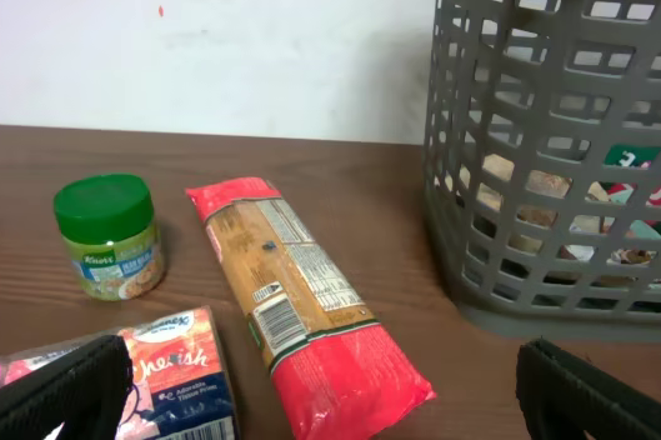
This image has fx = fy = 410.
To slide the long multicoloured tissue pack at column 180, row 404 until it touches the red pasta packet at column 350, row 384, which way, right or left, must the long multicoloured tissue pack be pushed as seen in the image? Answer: right
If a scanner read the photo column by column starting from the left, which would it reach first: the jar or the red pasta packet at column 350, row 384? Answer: the jar
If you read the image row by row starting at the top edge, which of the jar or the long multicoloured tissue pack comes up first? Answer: the jar
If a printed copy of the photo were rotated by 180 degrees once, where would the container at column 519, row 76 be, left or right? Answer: left
